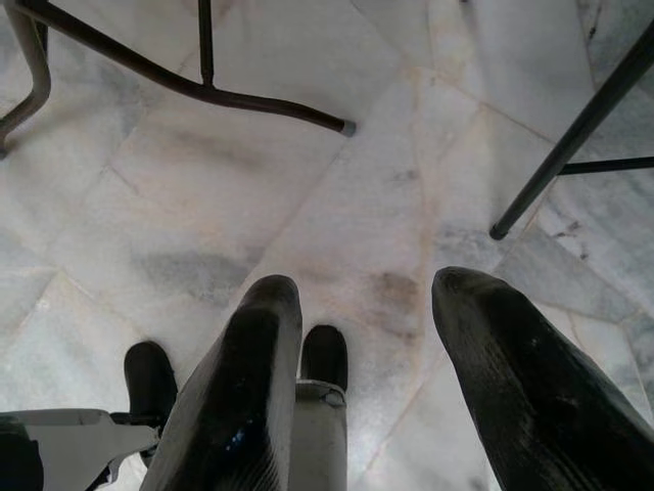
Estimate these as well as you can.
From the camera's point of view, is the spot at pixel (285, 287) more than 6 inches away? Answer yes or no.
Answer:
No
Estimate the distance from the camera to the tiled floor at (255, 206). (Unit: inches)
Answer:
About 26.9 inches
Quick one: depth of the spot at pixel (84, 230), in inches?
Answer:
About 27.4 inches
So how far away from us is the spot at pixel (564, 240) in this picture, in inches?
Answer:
About 25.5 inches
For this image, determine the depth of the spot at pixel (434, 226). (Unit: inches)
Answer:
About 26.0 inches
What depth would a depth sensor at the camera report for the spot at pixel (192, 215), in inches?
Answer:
About 27.1 inches
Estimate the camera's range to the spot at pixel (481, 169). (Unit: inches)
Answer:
About 26.4 inches
